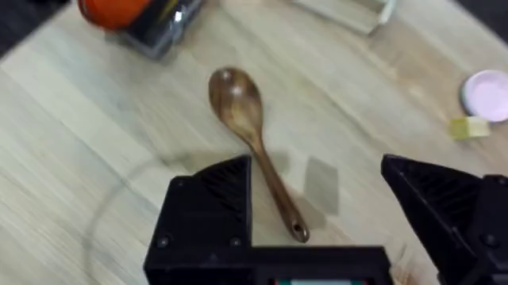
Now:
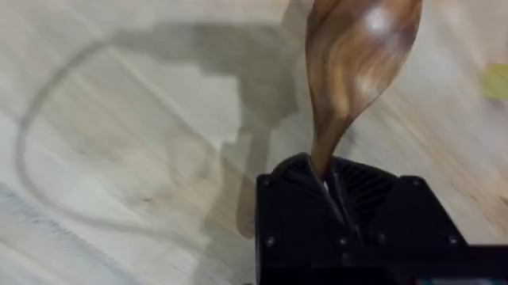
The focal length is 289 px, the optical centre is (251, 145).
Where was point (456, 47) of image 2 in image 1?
[427, 110]
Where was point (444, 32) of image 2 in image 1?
[416, 101]
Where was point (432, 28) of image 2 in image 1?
[408, 99]
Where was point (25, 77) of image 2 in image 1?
[169, 139]
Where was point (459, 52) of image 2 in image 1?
[430, 113]
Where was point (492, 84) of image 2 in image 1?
[457, 131]
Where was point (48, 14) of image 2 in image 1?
[185, 104]
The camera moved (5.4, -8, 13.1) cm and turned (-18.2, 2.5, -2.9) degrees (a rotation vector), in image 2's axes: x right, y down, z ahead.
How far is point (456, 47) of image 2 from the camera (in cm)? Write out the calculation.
In image 1: (427, 110)
Lens distortion: small
Without the rotation = (427, 110) rotated by (18.2, -2.5, 2.9) degrees = (429, 22)
Disparity in x = 429 - 456 = -27 px
Pixels from centre = 429 - 251 = 178 px
Depth = (focal length * move right - pixels from centre * move ahead) / disparity = (289 * 5.4 - 178 * 13.1) / (-27) = (1560.6 - 2331.8) / (-27) = -771.2 / (-27) = 28.6 cm
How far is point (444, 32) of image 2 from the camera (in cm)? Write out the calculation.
In image 1: (416, 101)
Lens distortion: small
Without the rotation = (416, 101) rotated by (18.2, -2.5, 2.9) degrees = (420, 10)
Disparity in x = 420 - 444 = -24 px
Pixels from centre = 420 - 251 = 169 px
Depth = (focal length * move right - pixels from centre * move ahead) / disparity = (289 * 5.4 - 169 * 13.1) / (-24) = (1560.6 - 2213.9) / (-24) = -653.3 / (-24) = 27.2 cm
